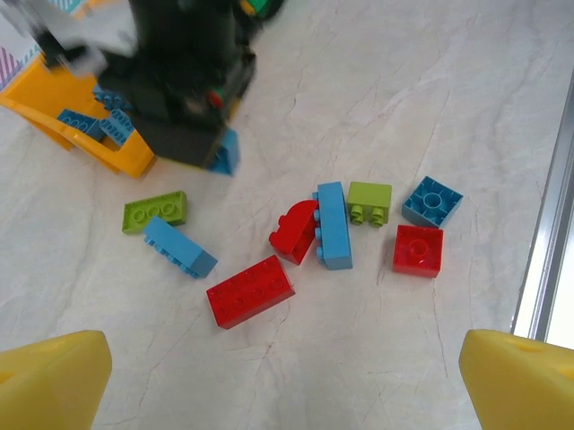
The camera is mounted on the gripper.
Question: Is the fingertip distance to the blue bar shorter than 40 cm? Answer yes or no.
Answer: yes

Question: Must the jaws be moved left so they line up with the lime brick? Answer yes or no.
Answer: yes

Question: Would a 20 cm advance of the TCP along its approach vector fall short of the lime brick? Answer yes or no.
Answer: yes

